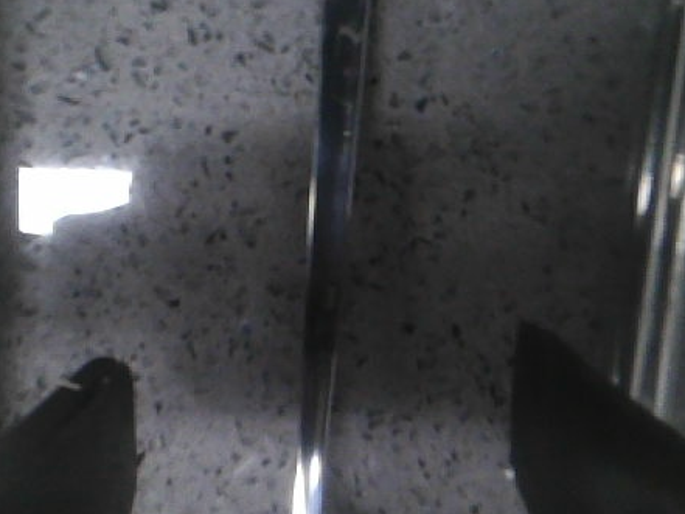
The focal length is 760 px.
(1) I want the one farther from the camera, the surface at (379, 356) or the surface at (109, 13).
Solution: The surface at (379, 356)
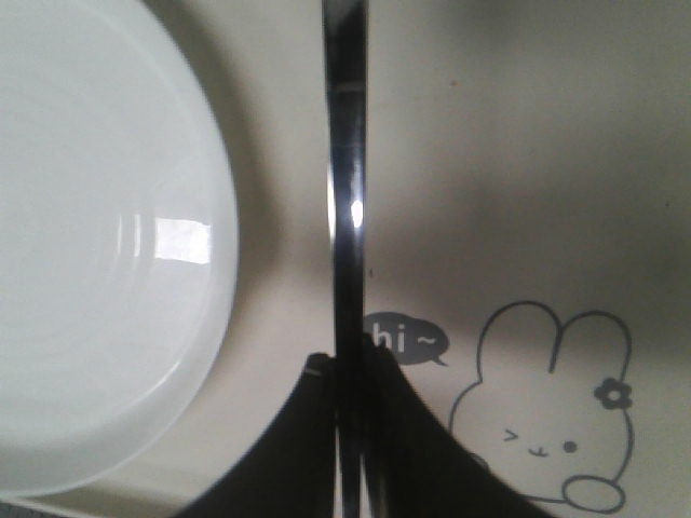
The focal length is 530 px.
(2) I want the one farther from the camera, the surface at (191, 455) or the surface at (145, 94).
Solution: The surface at (191, 455)
